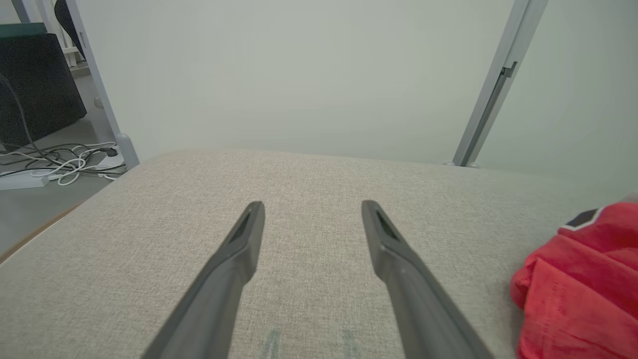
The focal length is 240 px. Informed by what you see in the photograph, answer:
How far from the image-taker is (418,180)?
0.336 meters

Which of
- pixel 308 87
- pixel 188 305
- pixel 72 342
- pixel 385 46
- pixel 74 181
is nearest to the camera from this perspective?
pixel 188 305

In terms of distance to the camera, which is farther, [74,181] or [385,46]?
[74,181]

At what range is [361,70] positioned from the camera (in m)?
0.573

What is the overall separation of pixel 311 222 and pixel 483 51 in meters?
0.581

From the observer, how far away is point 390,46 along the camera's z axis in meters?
0.540

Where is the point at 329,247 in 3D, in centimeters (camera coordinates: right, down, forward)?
(1.0, 5.0, 22.2)

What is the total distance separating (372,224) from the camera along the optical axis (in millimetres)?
92

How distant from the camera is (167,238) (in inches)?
8.92

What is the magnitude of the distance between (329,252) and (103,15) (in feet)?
2.502

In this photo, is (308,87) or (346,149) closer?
(308,87)

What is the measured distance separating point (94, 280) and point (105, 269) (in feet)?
0.038

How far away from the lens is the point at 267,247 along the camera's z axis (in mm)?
220

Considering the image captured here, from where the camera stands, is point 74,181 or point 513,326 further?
point 74,181

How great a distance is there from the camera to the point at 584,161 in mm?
648

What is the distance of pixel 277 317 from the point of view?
0.556ft

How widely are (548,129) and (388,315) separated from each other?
0.750 meters

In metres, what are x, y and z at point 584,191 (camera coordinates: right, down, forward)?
(0.400, 0.000, 0.346)

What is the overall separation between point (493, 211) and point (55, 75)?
1980 mm

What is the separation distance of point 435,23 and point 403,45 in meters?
0.073

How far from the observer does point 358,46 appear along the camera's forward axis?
1.788 feet

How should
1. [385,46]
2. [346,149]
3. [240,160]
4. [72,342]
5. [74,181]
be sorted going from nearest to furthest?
[72,342] < [240,160] < [385,46] < [346,149] < [74,181]

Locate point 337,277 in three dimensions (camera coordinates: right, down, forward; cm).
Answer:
(1.6, 6.9, 19.7)
